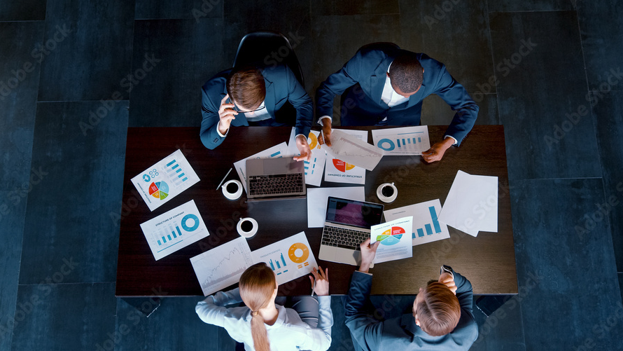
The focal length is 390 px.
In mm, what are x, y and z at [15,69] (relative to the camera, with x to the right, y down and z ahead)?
(-2303, -822, 2964)

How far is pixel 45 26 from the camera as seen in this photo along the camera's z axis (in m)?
3.04

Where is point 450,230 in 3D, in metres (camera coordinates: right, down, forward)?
(0.68, 0.27, 1.90)

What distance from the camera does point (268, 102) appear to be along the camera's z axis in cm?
215

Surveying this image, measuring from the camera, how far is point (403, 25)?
3.07m

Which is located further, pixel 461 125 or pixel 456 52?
pixel 456 52

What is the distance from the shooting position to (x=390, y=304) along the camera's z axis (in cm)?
259

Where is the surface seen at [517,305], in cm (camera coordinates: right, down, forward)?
(139, 87, 263)

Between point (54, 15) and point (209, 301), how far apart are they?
274cm

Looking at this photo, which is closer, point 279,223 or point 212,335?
point 279,223

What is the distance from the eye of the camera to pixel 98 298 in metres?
2.62

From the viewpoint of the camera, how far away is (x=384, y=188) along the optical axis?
1951 mm

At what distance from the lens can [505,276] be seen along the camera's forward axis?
1849 millimetres

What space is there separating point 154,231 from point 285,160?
731 mm

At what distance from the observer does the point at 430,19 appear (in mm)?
3090

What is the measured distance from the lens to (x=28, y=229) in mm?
2713

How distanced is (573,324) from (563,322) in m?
0.06

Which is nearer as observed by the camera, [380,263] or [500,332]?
[380,263]

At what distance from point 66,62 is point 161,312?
2.06 metres

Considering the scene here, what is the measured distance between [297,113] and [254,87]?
0.39m

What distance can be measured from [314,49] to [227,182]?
155 centimetres
